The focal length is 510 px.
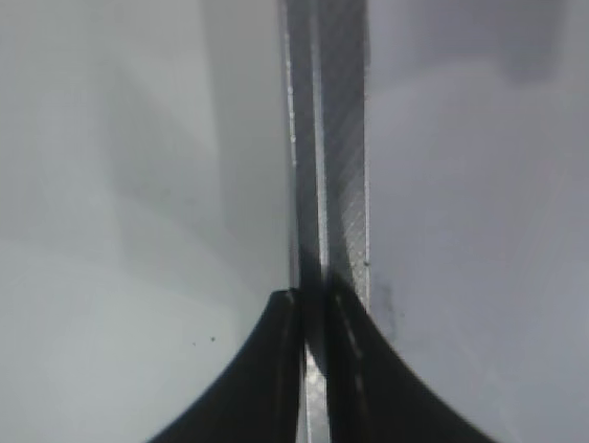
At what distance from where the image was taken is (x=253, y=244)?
0.386 ft

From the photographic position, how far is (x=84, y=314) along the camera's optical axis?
130mm

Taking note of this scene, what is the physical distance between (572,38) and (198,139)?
7.9 cm

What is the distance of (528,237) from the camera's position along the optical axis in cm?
11.5

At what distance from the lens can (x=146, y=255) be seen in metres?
0.124

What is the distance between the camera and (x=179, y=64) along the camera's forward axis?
104 millimetres

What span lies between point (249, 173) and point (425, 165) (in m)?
0.038

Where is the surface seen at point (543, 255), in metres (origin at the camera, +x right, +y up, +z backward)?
(0.057, -0.008, -0.116)

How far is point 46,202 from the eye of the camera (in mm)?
120

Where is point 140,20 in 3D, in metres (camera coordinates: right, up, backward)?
(-0.031, 0.041, -0.104)

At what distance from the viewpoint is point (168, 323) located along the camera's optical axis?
13.0cm

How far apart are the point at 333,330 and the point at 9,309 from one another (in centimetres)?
8.3

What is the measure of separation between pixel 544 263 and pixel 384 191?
1.62 inches

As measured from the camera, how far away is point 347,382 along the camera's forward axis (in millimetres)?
82

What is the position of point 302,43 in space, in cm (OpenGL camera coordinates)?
(0.2, 3.5, -10.1)

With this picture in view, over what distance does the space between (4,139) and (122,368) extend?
6.2 centimetres

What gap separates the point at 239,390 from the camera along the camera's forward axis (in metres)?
0.079

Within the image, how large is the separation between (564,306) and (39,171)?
12.4cm
